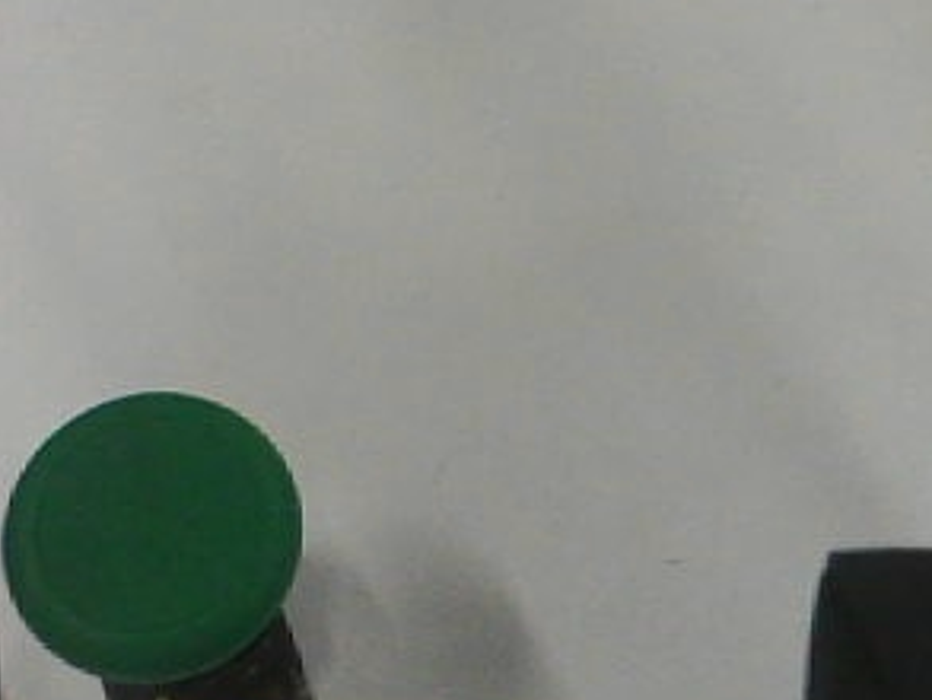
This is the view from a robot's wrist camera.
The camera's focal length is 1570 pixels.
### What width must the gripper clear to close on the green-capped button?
3.7 centimeters

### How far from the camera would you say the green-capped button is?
19.9 centimeters

